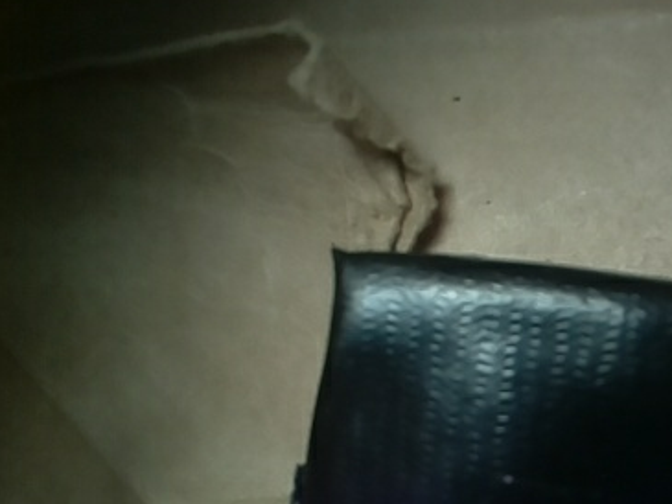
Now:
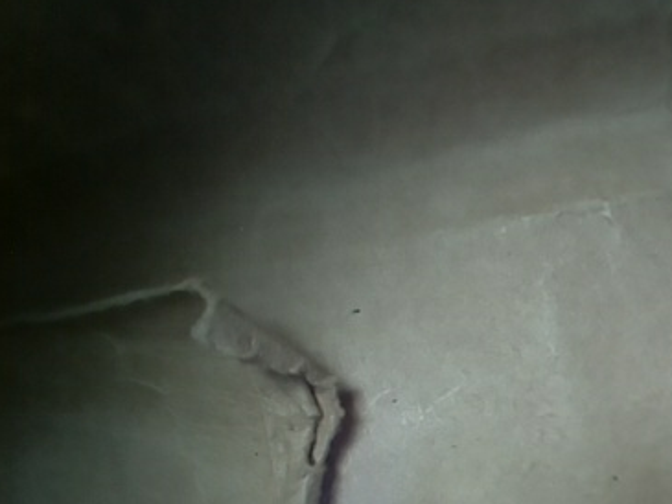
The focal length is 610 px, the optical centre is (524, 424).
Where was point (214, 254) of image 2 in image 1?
[302, 18]
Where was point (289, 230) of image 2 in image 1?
out of view
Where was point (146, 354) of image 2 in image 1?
[218, 122]
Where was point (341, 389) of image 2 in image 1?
[434, 180]
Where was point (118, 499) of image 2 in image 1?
[178, 277]
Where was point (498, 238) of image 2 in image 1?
[624, 35]
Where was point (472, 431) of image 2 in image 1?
[570, 245]
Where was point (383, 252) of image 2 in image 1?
[493, 36]
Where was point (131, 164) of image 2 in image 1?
out of view
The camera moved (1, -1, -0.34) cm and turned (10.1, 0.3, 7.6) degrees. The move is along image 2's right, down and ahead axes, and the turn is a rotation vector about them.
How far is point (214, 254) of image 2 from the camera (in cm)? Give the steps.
Same point in image 1: (302, 18)
Lens distortion: too large to triangulate
Estimated depth ≈ 8.8 cm
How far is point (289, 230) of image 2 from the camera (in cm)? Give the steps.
Same point in image 1: out of view, so can't triangulate
Estimated depth ≈ 8.7 cm
